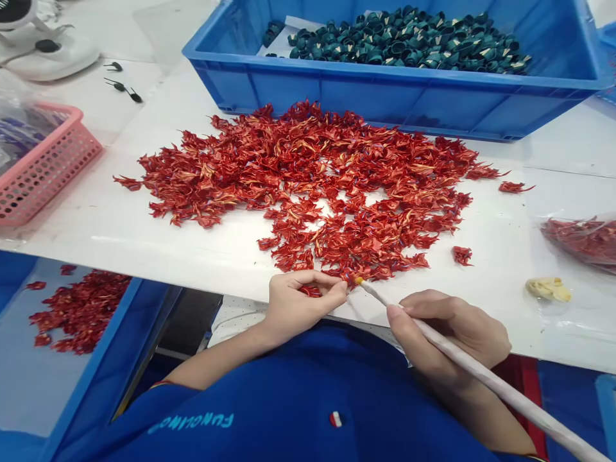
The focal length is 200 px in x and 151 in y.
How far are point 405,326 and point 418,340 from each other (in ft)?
0.04

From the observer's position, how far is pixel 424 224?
0.984ft

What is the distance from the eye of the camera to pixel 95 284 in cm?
47.7

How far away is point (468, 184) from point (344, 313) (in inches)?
13.67

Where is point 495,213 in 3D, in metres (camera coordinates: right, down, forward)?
(0.301, -0.038, 0.328)

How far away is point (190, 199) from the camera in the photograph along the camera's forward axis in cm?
32.4

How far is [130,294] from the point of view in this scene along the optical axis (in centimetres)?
39.3

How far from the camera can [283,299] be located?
0.20 meters

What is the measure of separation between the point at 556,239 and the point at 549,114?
0.846ft

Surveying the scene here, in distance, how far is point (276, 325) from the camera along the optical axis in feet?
0.65

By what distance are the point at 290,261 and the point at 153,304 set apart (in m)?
0.41

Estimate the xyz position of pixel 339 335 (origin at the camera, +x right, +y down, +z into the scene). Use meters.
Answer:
(0.050, 0.221, 0.319)

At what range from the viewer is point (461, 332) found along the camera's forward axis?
0.447ft

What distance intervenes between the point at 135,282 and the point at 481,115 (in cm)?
74.9

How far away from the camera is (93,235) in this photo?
0.34m

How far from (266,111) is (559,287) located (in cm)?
58.1

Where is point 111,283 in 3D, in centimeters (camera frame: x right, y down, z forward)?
(-48.3, 17.1, 48.2)

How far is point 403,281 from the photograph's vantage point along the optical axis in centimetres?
28.6
